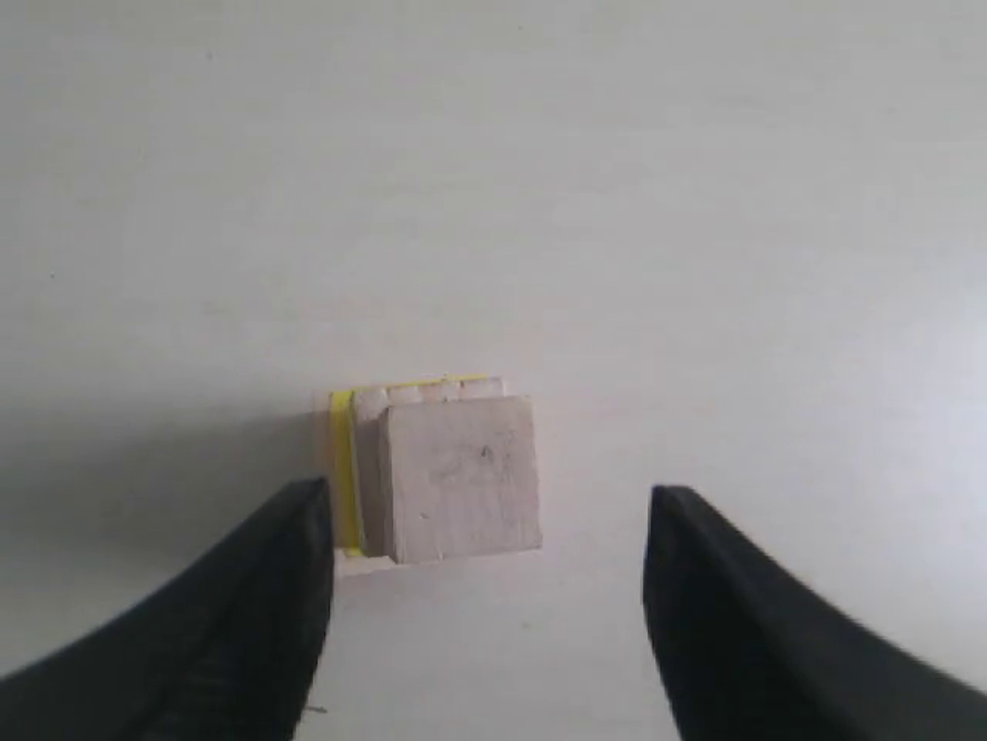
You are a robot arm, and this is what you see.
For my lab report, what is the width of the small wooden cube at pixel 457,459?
It measures about 4.1 cm.

